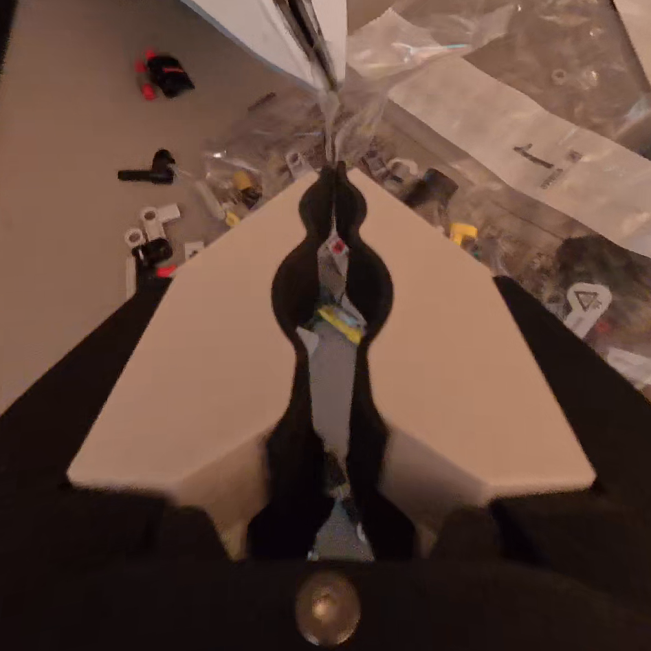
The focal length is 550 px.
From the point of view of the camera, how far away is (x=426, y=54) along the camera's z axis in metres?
0.257

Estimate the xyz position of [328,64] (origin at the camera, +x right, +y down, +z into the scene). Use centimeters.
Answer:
(0.1, -6.7, 13.1)

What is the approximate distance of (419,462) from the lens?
0.236 feet

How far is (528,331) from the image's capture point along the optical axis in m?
0.085

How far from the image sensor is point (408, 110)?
0.821 ft

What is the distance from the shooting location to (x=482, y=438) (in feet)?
0.237

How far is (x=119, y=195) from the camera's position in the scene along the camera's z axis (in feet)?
0.798

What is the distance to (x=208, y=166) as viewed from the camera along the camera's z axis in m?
0.235

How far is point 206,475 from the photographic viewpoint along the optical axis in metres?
0.069

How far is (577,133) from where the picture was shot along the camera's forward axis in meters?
0.228

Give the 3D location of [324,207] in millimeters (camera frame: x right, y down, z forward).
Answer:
(0, -27, 119)

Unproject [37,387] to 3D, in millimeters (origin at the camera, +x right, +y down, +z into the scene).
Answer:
(-39, 7, 78)
